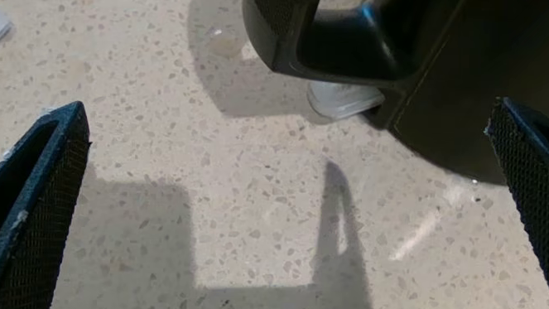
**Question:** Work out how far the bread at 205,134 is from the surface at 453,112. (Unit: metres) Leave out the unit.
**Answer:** Not in frame.

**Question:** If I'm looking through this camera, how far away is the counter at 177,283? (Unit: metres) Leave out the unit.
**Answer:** 0.211

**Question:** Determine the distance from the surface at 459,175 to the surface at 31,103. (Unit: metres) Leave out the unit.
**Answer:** 0.195

